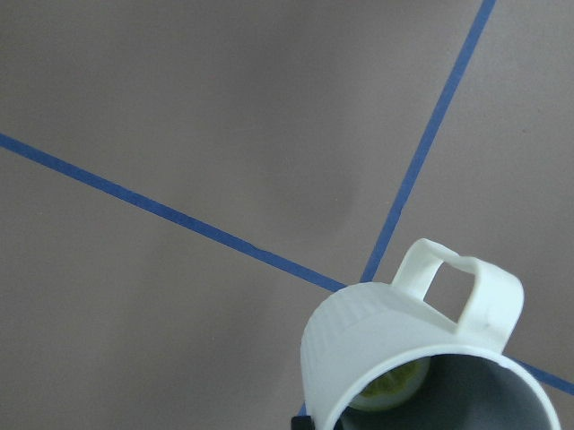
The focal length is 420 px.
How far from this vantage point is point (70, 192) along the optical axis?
13.43 inches

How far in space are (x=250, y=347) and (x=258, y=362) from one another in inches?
0.59

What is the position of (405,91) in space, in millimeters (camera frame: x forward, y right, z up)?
(348, 99, 105)

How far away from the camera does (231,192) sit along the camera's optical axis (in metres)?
0.346

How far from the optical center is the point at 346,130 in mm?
348

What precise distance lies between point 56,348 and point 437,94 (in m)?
0.383

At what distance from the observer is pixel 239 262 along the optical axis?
35.0 cm

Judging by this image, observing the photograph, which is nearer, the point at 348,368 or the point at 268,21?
the point at 348,368

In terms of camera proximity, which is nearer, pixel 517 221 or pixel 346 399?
pixel 346 399

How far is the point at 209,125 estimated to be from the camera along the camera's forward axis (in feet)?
1.125

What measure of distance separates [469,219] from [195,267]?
9.28 inches

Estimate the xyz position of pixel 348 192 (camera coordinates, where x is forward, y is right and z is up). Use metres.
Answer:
(0.350, 0.051, 0.021)

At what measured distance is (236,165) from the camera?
346 millimetres

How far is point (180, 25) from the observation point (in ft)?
1.109

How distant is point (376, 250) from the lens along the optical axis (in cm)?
35.4

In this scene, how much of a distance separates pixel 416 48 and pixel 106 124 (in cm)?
26.3

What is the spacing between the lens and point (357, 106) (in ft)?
1.138

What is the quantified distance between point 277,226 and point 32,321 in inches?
8.57

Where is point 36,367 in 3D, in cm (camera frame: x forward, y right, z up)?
(34.7, -21.0, -12.6)

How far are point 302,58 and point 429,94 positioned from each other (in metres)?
0.110

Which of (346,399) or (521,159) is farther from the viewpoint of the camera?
(521,159)
